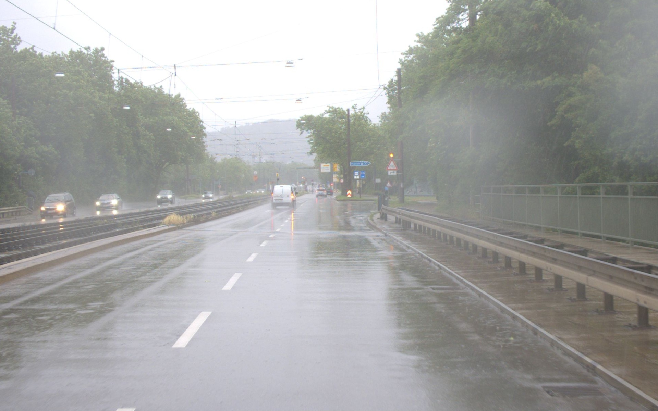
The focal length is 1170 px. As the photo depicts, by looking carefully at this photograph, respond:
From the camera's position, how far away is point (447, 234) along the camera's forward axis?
30133mm

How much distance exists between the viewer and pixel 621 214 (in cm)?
2566

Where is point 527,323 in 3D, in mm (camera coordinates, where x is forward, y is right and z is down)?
(13039, 2224, 1344)

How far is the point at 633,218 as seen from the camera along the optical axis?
974 inches

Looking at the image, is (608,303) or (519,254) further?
(519,254)

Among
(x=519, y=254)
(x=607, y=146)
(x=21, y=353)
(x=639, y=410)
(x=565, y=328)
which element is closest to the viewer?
(x=639, y=410)

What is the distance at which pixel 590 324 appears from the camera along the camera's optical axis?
39.2 ft

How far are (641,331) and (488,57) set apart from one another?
33.0 metres

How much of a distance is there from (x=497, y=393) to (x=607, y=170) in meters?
28.8

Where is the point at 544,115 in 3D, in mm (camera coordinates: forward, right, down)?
(52459, 9714, -3827)

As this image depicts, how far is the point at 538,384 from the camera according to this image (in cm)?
904

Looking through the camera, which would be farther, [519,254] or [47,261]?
[47,261]

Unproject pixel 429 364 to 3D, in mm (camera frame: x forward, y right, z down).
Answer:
(9899, 868, 1371)

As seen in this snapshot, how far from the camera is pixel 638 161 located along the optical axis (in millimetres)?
35304

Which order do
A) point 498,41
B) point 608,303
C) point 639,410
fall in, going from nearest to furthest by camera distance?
point 639,410 < point 608,303 < point 498,41

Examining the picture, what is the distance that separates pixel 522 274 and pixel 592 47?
23.5 meters

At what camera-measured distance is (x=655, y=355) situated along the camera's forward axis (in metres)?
9.83

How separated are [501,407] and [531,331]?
420 centimetres

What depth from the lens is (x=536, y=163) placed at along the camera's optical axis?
151 ft

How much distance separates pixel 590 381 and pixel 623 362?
61 cm

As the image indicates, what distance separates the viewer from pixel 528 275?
17831 mm

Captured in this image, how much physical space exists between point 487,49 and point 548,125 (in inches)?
153

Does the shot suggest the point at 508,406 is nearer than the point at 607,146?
Yes
